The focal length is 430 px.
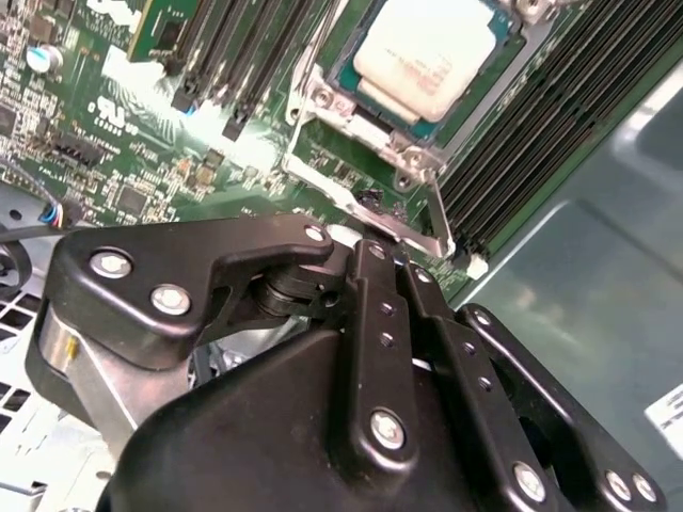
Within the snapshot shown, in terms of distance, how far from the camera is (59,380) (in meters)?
0.08

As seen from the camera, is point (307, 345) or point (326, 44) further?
point (326, 44)

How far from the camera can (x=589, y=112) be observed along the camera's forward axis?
177mm

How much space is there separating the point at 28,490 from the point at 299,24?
0.21m

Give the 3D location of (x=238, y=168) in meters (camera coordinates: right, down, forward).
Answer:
(-0.045, -0.038, 0.187)

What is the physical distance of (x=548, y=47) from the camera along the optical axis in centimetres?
16.4

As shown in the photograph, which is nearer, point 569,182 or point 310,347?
point 310,347

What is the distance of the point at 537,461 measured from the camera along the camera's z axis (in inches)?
2.76

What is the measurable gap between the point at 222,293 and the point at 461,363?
0.06 metres

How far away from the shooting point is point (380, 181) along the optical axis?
7.58 inches

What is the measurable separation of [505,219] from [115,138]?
0.581 feet

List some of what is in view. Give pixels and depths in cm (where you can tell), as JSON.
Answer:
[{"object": "thin silver locking lever", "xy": [352, 197]}, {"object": "silver cpu cover", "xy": [411, 161], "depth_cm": 18.2}]

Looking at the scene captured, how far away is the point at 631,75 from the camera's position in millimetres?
170

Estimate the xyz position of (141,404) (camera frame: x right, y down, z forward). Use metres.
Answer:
(-0.031, 0.023, 0.065)

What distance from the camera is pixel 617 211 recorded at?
0.541 ft

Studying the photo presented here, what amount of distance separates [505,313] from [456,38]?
0.12 m

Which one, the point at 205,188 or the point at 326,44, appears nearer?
the point at 326,44

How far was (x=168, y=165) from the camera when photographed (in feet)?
0.61
